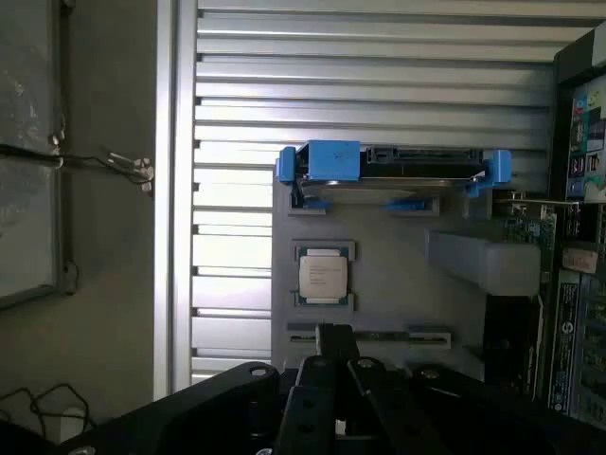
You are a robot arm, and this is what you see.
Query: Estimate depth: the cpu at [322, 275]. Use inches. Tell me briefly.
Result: The estimated depth of the cpu at [322, 275] from the camera is 13 in.
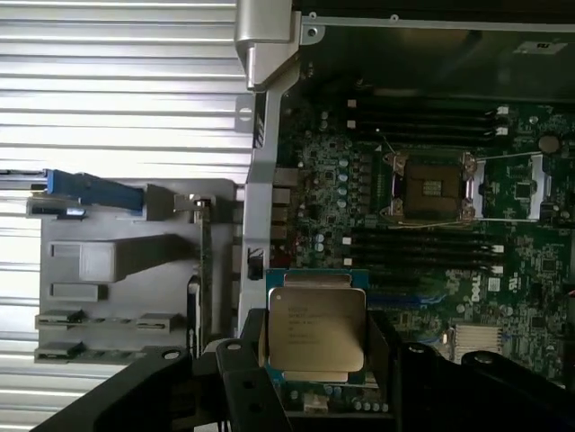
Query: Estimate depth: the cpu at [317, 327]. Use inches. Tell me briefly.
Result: The estimated depth of the cpu at [317, 327] from the camera is 5 in.
